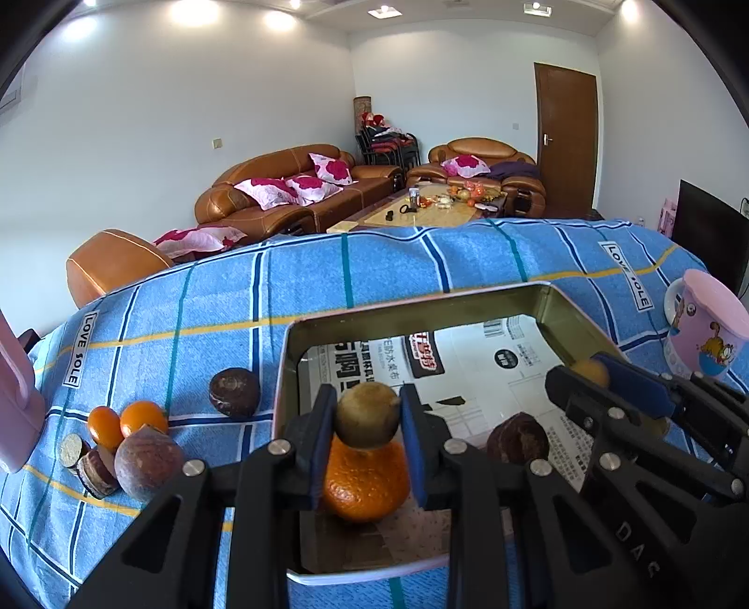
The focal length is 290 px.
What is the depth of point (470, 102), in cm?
280.7
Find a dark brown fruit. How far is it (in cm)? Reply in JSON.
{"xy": [518, 441], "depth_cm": 11.6}
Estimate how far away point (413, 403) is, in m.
0.101
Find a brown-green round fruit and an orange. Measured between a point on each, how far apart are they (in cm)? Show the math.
Brown-green round fruit: at (368, 413), depth ≈ 10.1 cm
Orange: at (365, 487), depth ≈ 10.4 cm
Difference across the image ≈ 3.5 cm
Depth difference = 10.4 - 10.1 = 0.3 cm
Straight-line distance = sqrt(difference across the image^2 + depth difference^2) = sqrt(3.5^2 + 0.3^2) = 3.5 cm
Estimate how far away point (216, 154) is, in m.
1.970
